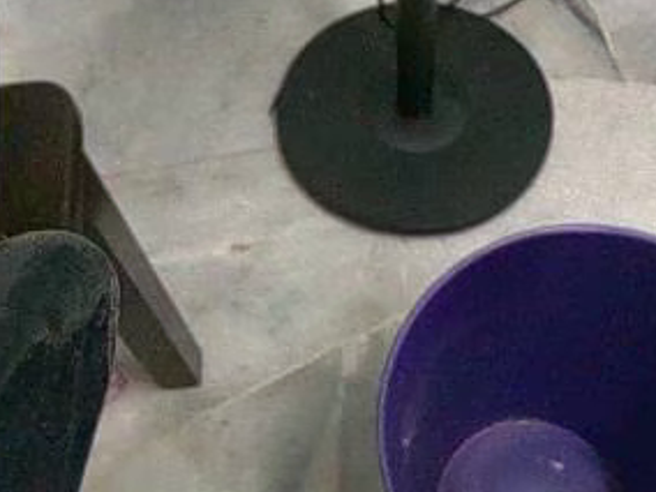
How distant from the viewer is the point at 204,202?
94.7 cm

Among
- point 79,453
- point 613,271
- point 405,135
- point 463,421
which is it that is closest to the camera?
point 79,453

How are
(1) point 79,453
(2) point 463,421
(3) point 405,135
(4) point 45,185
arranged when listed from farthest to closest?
(3) point 405,135 → (2) point 463,421 → (4) point 45,185 → (1) point 79,453

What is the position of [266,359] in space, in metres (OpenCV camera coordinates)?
(-0.058, 0.105, 0.877)

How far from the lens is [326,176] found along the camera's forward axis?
0.936 meters

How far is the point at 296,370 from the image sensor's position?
34.31 inches

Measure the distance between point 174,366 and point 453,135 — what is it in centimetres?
36.1

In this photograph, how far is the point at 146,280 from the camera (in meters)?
0.714

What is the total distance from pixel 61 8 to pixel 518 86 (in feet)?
1.682

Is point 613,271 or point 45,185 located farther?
point 613,271

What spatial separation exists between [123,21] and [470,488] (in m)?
0.620

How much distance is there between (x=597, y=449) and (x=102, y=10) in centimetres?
69.6

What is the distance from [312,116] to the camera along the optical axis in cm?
96.5

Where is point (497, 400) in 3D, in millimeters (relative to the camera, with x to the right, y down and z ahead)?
(144, 132, 800)

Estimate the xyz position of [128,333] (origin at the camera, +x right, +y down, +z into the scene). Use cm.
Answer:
(-15.9, 7.0, 75.2)

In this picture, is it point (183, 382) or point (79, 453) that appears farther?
point (183, 382)

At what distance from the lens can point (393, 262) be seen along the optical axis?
91.3cm

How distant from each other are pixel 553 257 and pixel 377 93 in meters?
0.394

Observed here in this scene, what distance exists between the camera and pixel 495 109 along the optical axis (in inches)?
37.69

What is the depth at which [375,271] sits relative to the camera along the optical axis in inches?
35.84

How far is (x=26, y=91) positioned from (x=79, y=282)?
459mm

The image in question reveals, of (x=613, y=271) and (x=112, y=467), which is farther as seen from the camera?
(x=112, y=467)

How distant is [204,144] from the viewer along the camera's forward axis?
38.32 inches
